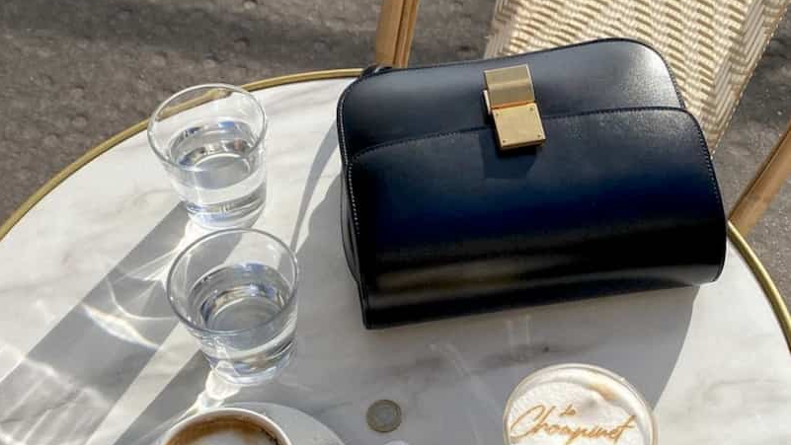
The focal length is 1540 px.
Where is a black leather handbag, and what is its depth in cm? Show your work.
Position in the image: (523, 183)
Edges: (342, 196), (712, 169)
Apparent span = √((712 − 342)² + (196 − 169)²) = 371 px
Physical span ≈ 24.1 cm
Depth = focal length × physical span ÷ apparent span = 1540 × 24.1 ÷ 371 = 100.0 cm
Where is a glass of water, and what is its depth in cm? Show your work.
Position in the image: (238, 301)
Edges: (218, 234), (261, 382)
Apparent span = √((261 − 218)² + (382 − 234)²) = 154 px
Physical span ≈ 10.5 cm
Depth = focal length × physical span ÷ apparent span = 1540 × 10.5 ÷ 154 = 105.0 cm
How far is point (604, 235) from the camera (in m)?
0.996
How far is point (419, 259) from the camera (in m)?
0.989
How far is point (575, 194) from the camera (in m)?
0.990
